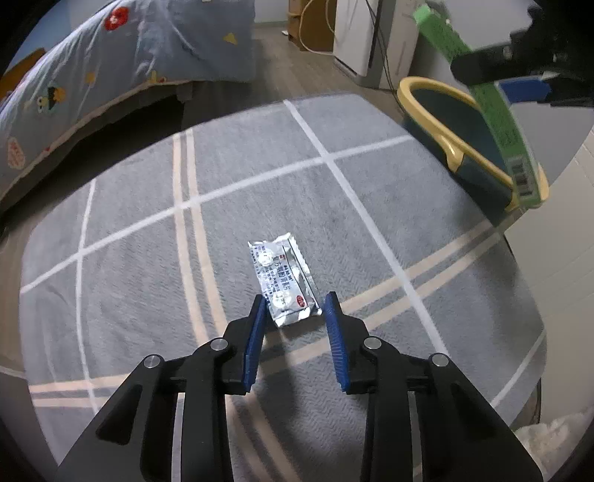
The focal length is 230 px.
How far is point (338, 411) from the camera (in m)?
0.10
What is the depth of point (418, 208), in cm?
16.4
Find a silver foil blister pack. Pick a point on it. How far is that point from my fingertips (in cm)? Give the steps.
Where the fingertips would meet: pixel (297, 304), depth ≈ 13.1 cm
Silver foil blister pack: pixel (289, 291), depth ≈ 12.9 cm
Ahead = object depth − fingertip depth = 12.9 − 13.1 = -0.2 cm
Right of the fingertips ≈ -0.4 cm
Down from the fingertips ≈ -0.8 cm
Straight-line distance = √(ahead² + right² + down²) = √((-0.2)² + (-0.4)² + (-0.8)²) = 0.9 cm
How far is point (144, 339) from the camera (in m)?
0.12
